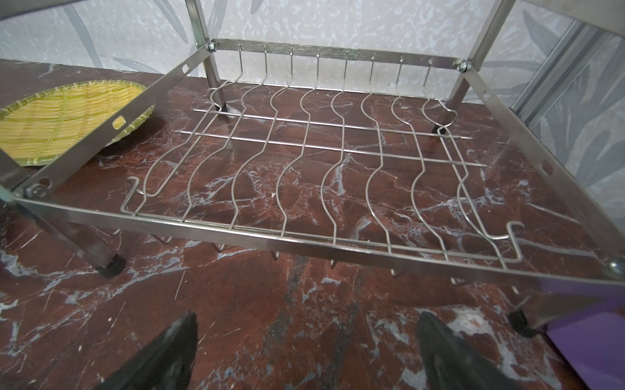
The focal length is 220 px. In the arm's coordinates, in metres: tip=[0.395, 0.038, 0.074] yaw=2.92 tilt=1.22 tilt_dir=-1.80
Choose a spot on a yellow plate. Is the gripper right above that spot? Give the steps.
Yellow plate: at (48, 119)
Going straight down, the gripper lands at: (299, 354)
Error right in the picture ≈ -0.323 m
Error up in the picture ≈ 0.238 m
Picture right, in the arm's axes = (cos(yaw), sin(yaw)) = (cos(2.92), sin(2.92)) = (-0.976, 0.220)
Picture up, in the arm's axes = (-sin(yaw), cos(yaw)) = (-0.220, -0.976)
Move = error right × picture right + error up × picture up = -0.323 × (-0.976, 0.220) + 0.238 × (-0.220, -0.976) = (0.263, -0.303) m
Goal = tip + move = (0.395, 0.038) + (0.263, -0.303) = (0.658, -0.265) m
Length of the move = √(0.263² + (-0.303)²) = 0.401 m
Lined up (within 0.02 m)? 0.401 ≥ 0.02, so no
